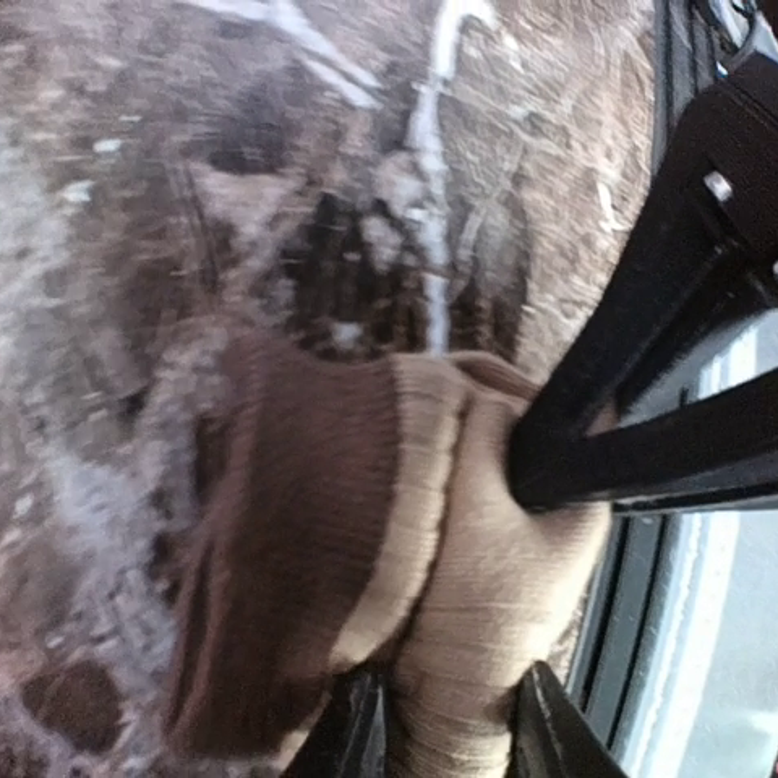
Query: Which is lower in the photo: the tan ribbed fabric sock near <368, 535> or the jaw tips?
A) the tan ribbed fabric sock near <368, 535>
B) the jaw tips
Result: B)
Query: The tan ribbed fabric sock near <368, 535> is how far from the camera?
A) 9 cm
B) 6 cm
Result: A)
